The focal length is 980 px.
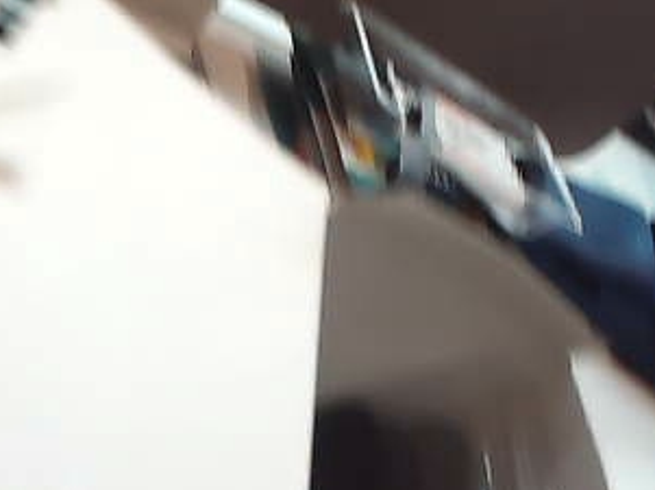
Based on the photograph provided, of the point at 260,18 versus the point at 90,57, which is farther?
the point at 260,18

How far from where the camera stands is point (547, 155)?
65.8cm

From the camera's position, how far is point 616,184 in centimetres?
107.4

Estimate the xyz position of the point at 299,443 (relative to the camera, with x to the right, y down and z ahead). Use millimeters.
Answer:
(-5, 33, 169)

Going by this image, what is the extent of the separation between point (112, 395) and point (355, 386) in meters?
0.132

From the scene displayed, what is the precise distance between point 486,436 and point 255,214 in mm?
93

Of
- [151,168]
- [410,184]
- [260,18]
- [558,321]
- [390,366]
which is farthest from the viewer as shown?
[260,18]

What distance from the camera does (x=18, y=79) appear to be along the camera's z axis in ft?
0.553

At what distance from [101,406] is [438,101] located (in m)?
0.521

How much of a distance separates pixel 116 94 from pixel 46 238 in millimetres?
48

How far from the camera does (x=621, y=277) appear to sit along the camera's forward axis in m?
0.722

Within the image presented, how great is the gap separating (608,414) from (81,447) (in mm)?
605

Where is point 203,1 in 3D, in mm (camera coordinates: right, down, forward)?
(-77, -152, 601)

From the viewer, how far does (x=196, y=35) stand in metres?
0.617

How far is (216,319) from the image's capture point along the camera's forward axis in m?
0.173

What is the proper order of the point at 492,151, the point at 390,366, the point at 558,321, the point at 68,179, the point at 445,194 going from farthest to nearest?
the point at 492,151
the point at 445,194
the point at 390,366
the point at 558,321
the point at 68,179

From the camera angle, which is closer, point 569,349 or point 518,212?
point 569,349

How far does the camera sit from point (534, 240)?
2.353 feet

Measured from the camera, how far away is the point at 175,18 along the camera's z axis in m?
0.603

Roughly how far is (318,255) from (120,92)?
5.5 centimetres

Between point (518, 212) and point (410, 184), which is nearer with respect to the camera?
point (410, 184)

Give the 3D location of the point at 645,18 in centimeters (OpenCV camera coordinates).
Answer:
(24.1, -17.4, 77.2)

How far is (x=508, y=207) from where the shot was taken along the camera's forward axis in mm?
619
